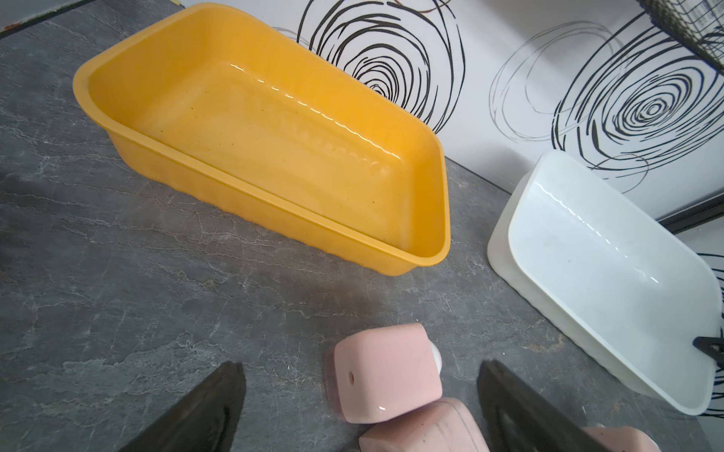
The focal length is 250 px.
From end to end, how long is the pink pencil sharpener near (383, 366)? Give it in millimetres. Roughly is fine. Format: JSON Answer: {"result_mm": 103}
